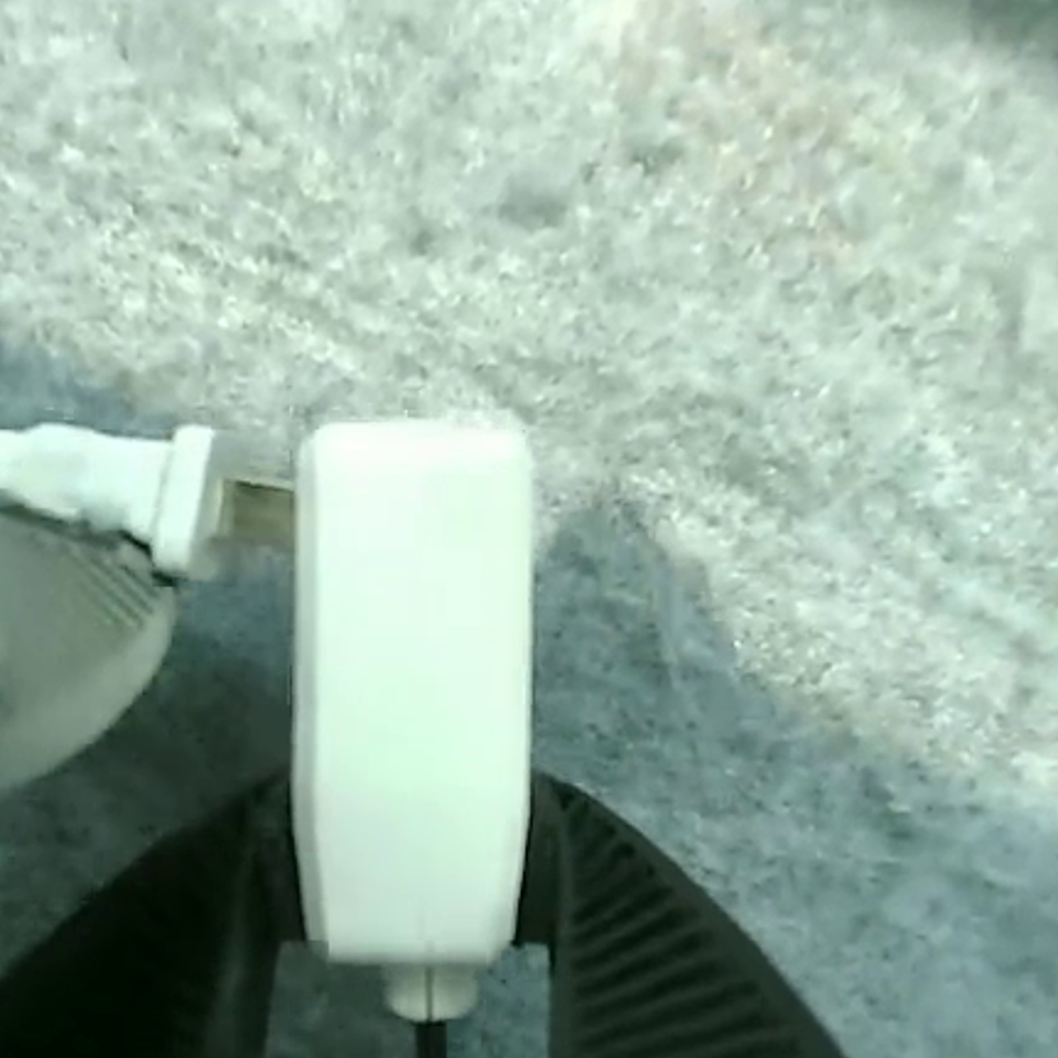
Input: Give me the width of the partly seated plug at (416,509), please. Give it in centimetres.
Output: 2.2
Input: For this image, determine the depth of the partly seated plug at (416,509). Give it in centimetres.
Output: 10.5
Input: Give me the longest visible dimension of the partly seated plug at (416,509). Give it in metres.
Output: 0.057
